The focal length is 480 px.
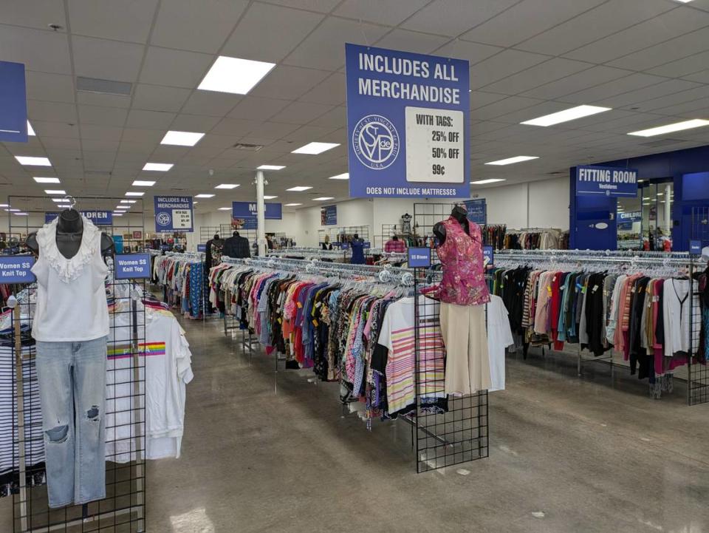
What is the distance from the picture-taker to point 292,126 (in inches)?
299

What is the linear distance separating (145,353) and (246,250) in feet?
21.8

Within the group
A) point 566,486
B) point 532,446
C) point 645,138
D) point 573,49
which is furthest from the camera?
point 645,138

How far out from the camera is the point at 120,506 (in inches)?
122

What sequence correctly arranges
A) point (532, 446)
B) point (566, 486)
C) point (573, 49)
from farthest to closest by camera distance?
point (573, 49)
point (532, 446)
point (566, 486)

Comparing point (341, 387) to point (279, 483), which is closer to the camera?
point (279, 483)

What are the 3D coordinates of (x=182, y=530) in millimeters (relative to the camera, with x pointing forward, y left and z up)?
(2873, 1024, -1566)

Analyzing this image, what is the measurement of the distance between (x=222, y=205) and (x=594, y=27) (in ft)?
63.6

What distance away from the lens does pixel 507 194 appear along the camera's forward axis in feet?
58.2

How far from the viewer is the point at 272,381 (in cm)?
583

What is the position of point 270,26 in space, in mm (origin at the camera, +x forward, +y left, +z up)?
(4105, 711, 2030)

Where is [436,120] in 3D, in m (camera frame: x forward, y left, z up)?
(3.54, -0.60, 1.07)

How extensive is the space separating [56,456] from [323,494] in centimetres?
161

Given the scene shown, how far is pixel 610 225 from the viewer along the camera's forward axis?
12.3 meters

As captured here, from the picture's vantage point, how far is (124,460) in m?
2.90

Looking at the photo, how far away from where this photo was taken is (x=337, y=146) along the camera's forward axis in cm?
936

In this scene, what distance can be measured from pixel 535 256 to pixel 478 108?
2278 millimetres

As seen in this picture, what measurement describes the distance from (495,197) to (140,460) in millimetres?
17118

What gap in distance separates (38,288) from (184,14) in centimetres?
248

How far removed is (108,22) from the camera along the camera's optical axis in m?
3.90

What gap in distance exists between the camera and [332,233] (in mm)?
25031

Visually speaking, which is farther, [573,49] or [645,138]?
[645,138]

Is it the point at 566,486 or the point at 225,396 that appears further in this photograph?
the point at 225,396
